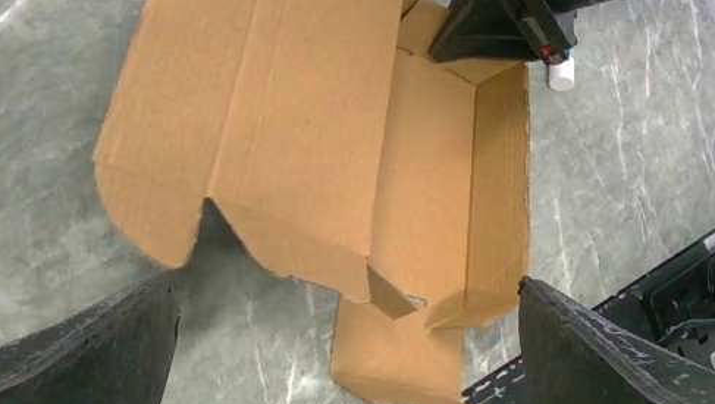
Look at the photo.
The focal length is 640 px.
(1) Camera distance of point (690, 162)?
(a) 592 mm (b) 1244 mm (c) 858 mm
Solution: a
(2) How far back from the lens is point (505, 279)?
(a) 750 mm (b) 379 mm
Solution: b
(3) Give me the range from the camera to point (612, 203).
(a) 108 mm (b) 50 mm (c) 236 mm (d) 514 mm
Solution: d
